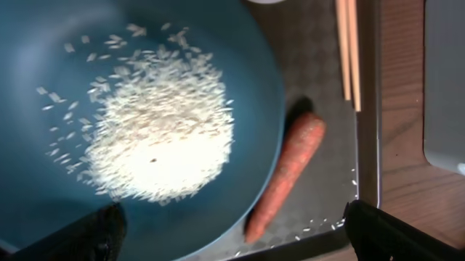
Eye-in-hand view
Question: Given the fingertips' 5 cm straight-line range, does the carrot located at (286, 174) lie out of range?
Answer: Yes.

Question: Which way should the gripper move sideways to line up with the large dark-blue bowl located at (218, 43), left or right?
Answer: Left.

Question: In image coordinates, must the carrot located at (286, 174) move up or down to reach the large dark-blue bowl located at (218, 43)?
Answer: Up.

